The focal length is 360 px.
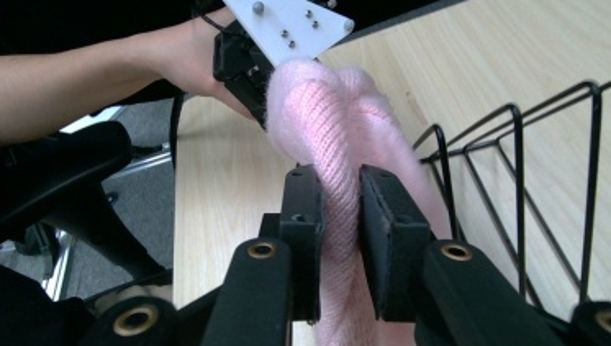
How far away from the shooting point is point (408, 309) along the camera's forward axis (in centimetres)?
8.0

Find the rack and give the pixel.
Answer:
(521, 174)

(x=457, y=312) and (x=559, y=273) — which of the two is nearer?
(x=457, y=312)

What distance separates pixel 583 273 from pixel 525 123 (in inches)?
5.24

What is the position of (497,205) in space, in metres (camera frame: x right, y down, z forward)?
(0.164, 0.028, 0.306)

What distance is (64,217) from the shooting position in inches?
18.67

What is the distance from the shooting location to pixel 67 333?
1.387ft

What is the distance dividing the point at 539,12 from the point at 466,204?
0.863ft

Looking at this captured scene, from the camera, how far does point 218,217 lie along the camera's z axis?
1.219ft

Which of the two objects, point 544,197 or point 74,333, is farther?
point 74,333

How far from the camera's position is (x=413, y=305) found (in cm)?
7.8

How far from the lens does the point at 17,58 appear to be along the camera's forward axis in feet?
1.047

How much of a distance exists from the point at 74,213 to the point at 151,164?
38.11 inches

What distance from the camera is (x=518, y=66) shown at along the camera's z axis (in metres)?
0.373

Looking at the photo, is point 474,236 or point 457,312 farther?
point 474,236

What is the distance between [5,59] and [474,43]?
0.478 m

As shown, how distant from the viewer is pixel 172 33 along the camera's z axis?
0.912 ft

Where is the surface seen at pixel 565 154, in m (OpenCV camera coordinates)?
(0.230, -0.016, 0.314)

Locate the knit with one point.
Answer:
(325, 110)
